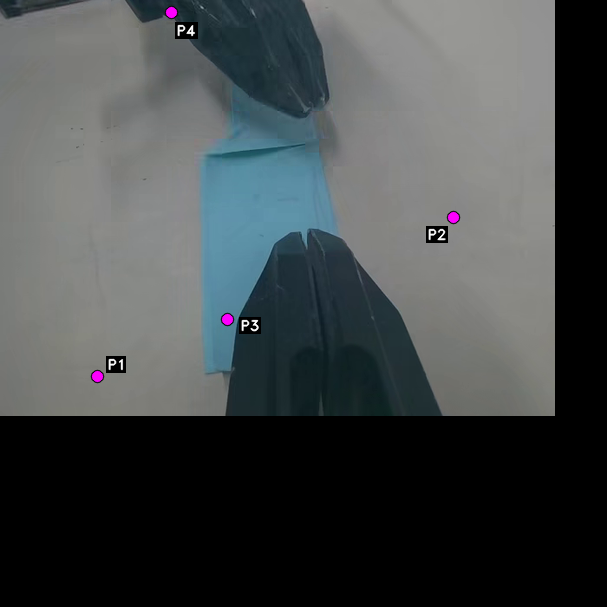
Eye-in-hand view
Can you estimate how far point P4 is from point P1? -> 0.115 meters.
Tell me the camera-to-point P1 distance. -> 0.097 meters.
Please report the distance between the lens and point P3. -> 0.099 meters.
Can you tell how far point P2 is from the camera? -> 0.113 meters.
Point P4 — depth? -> 0.110 meters.
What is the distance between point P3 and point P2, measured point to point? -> 0.081 meters.
